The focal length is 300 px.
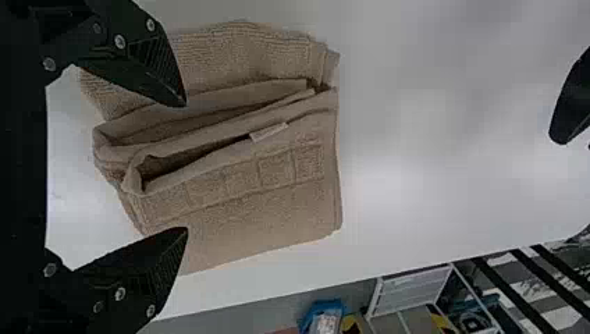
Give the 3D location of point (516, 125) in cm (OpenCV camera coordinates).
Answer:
(26.0, -4.8, 35.8)

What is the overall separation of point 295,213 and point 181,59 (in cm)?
15.9

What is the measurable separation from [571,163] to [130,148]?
553 mm

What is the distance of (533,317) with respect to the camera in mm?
1603

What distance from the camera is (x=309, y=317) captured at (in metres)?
1.87

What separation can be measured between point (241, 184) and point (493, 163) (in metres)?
0.32

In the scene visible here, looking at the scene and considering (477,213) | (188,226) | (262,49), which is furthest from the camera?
(477,213)

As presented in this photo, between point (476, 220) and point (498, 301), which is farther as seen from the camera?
point (498, 301)

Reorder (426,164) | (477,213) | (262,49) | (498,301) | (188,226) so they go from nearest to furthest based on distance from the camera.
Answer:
(262,49) < (188,226) < (426,164) < (477,213) < (498,301)

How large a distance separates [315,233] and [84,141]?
0.21 metres

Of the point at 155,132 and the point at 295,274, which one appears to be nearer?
the point at 155,132

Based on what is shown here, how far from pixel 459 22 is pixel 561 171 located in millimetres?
322

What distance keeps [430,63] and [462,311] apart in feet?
8.08

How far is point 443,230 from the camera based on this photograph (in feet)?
1.40

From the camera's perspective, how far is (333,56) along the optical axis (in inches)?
8.72

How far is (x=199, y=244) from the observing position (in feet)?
0.87

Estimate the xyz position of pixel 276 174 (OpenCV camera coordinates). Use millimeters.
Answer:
(-20, 8, 259)

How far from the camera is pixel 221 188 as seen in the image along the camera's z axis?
24.9cm

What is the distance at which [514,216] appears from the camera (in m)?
0.46

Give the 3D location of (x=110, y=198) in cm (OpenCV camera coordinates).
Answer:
(-16.7, 2.9, 26.5)

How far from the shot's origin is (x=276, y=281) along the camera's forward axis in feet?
1.27

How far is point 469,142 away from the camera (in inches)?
13.78

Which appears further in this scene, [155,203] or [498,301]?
[498,301]
